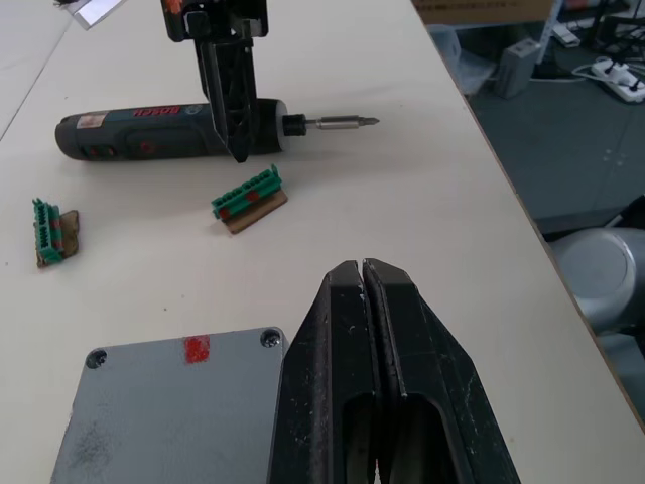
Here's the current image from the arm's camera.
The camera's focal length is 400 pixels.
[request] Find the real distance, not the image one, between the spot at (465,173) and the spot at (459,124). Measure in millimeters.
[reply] 52mm
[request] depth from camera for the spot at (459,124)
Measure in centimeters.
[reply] 29.3cm
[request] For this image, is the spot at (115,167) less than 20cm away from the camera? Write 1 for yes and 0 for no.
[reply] 0
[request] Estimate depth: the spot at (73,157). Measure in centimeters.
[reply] 29.2cm
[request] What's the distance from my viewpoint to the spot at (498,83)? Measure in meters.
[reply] 1.300m
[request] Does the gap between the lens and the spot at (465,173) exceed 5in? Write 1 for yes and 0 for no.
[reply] 1
